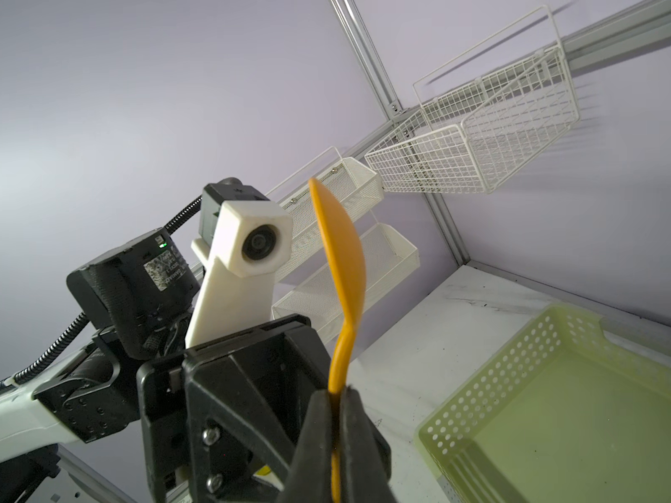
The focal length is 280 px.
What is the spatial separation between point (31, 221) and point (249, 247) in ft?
2.111

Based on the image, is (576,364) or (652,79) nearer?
(652,79)

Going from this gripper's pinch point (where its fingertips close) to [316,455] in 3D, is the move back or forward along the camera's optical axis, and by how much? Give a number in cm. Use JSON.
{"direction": "back", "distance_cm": 2.8}

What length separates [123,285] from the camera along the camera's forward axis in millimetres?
180

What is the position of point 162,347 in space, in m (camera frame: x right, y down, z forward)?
(-0.122, 0.063, 0.199)

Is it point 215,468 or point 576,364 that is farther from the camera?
point 576,364

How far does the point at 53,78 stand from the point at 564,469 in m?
0.945

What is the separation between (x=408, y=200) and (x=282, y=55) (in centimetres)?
42.1

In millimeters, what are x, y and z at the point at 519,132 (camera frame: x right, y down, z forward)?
(261, -159, 400)

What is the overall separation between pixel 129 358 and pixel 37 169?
0.528 meters

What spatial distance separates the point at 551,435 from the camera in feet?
1.259

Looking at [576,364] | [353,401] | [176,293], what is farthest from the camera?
[576,364]

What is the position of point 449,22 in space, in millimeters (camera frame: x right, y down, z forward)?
(174, -328, 425)

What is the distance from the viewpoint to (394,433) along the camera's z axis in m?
0.512

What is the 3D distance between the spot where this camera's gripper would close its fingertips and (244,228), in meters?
0.078

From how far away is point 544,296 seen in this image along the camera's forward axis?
0.553 meters

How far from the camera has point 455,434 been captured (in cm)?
42.3

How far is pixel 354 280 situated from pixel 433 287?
0.768 meters

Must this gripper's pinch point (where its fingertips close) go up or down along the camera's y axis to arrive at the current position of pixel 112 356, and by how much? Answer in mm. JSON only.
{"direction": "down", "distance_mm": 24}

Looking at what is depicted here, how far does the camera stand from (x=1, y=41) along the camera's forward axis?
0.451m

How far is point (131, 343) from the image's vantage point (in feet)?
0.624

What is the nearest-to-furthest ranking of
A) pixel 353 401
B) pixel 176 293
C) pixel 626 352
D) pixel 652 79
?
1. pixel 353 401
2. pixel 176 293
3. pixel 652 79
4. pixel 626 352

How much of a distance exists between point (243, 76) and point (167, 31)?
145 mm

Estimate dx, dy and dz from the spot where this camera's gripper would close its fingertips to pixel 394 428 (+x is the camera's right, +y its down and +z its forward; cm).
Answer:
(10.8, 25.0, 42.6)

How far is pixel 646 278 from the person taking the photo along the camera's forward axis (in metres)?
0.409

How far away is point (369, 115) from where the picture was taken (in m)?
0.654
